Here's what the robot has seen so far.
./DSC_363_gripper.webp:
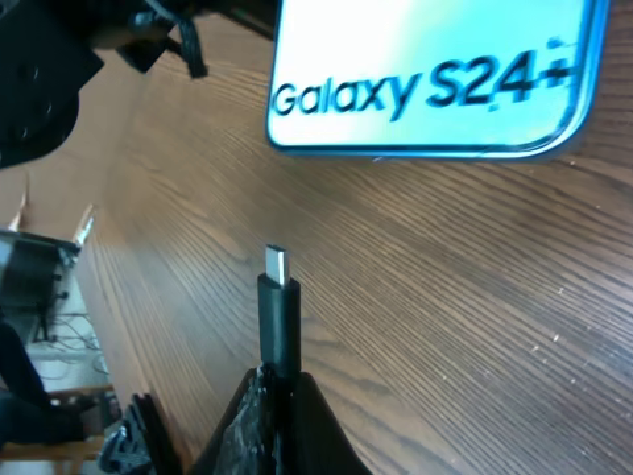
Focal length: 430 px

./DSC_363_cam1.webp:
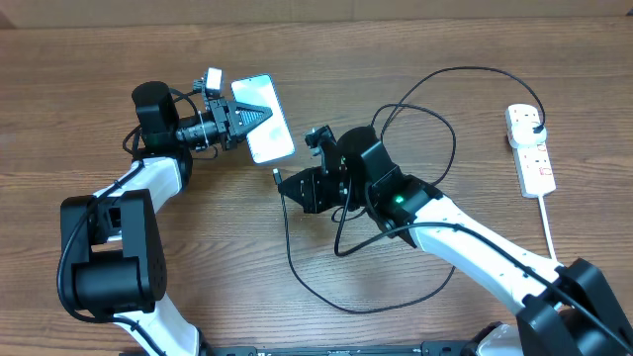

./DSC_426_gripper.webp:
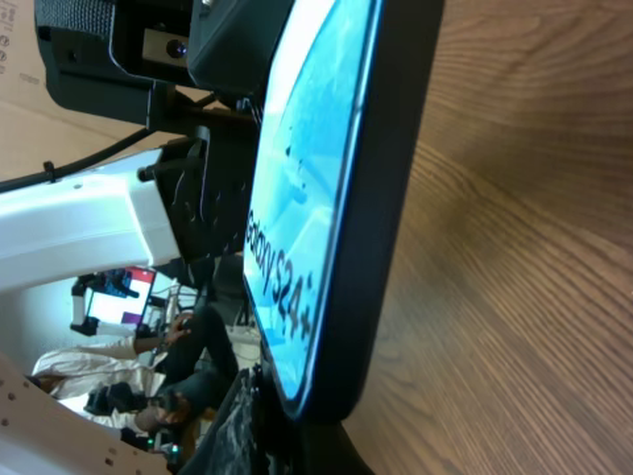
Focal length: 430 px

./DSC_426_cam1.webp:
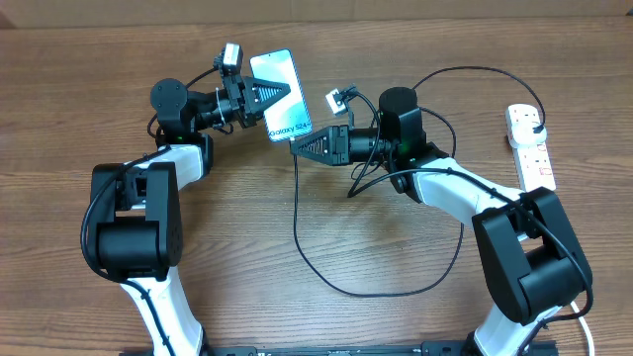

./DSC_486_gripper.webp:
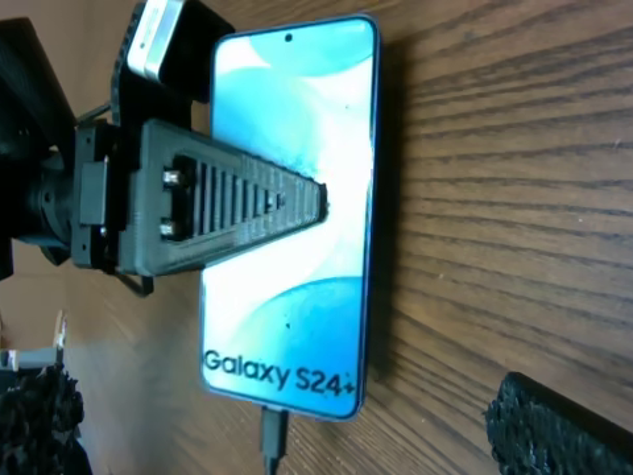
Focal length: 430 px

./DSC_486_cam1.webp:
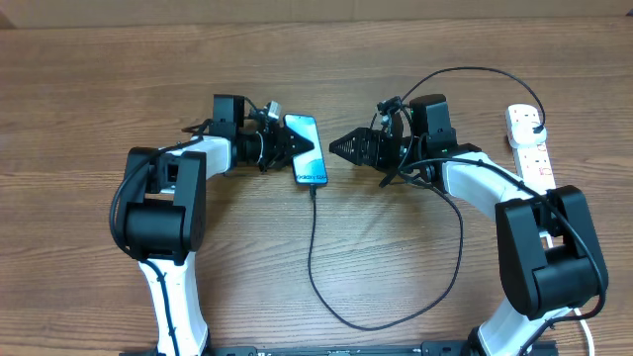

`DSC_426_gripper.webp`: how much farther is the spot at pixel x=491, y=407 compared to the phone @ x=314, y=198 8.4 inches
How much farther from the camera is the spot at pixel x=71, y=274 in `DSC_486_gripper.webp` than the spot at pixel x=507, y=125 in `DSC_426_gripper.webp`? 17.1 inches
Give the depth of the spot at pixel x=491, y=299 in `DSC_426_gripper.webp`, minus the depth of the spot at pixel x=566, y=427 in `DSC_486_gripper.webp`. 8.8 inches
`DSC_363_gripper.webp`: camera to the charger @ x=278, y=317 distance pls 3.5 inches
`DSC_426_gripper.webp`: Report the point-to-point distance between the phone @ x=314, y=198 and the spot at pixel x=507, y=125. 12.6 inches
